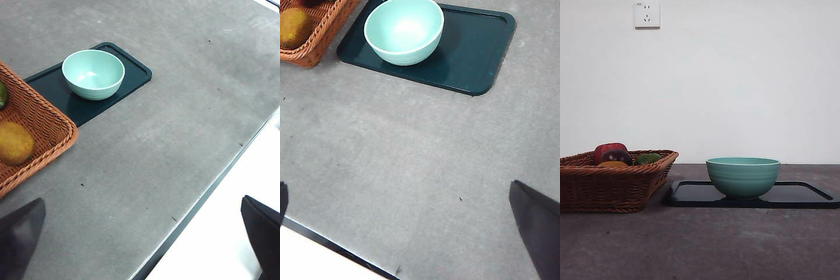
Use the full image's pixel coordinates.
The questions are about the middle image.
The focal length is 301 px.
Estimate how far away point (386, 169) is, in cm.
40.0
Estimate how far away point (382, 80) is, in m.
0.478
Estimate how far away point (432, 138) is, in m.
0.410
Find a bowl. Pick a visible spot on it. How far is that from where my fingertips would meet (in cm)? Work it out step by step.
Where the fingertips would meet: at (401, 190), depth ≈ 12.3 cm
Bowl: at (402, 29), depth ≈ 49.6 cm
Forward = object depth − fingertip depth = 49.6 − 12.3 = 37.3 cm
Right of the fingertips ≈ 0.6 cm
Down from the fingertips ≈ -17.6 cm
Total distance = √(forward² + right² + down²) = √(37.3² + 0.6² + (-17.6)²) = 41.2 cm
